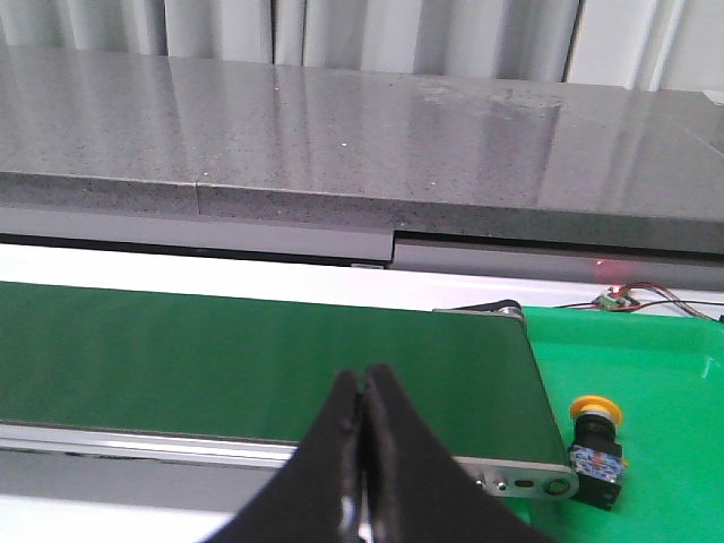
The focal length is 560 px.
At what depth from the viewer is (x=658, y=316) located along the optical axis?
55.0 cm

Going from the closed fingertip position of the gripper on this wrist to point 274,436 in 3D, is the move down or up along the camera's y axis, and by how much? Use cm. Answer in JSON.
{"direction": "down", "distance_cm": 8.1}

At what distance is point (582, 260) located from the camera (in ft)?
2.14

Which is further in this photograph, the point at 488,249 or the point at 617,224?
the point at 488,249

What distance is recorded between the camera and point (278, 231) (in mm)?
651

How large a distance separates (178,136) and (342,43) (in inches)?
21.28

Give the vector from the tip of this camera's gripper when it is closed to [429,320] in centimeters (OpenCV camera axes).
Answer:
(5.6, 2.0, 34.9)

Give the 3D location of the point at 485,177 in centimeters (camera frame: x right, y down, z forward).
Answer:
(15.5, -9.9, 67.8)

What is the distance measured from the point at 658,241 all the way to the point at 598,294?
3.33 inches

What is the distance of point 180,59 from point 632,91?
909mm

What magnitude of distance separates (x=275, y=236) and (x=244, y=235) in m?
0.04

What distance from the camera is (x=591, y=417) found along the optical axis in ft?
1.41

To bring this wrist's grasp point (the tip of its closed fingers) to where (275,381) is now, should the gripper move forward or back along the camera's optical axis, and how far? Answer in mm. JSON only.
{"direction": "forward", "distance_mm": 281}

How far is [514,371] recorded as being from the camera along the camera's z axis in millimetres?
418

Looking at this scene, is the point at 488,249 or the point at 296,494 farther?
the point at 488,249

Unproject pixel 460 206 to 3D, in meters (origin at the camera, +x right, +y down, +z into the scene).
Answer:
(0.112, -0.057, 0.609)

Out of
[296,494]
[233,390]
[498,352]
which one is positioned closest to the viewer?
[296,494]

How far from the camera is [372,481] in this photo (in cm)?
8.9

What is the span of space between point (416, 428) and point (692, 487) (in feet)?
1.42

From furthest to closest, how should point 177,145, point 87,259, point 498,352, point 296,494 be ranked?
point 177,145 → point 87,259 → point 498,352 → point 296,494

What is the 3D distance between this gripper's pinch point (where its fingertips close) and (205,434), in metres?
0.27

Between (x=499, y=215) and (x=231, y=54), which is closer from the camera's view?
(x=499, y=215)

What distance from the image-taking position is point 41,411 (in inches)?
14.33

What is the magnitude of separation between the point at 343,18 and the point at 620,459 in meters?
0.99

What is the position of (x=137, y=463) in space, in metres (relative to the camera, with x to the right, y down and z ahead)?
(-0.165, 0.153, 0.420)

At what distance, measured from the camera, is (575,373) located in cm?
52.4

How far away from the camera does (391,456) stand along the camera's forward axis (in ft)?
0.26
